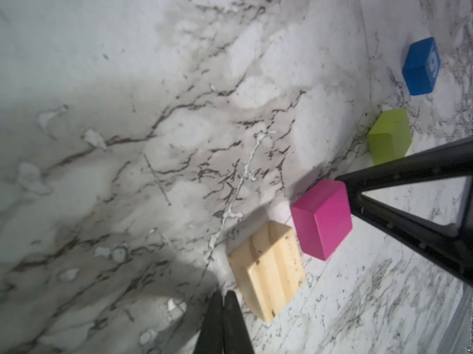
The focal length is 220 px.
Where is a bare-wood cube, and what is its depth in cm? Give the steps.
Location: (267, 269)
Opposite edges: (247, 239), (294, 296)
Size in pixels = √((294 − 247)² + (296 − 239)²) = 74 px
Physical size ≈ 3.3 cm
Depth = focal length × physical size / size in pixels = 220 × 3.3 / 74 = 9.8 cm
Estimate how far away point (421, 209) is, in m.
0.238
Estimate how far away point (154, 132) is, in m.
0.078
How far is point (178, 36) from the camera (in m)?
0.080
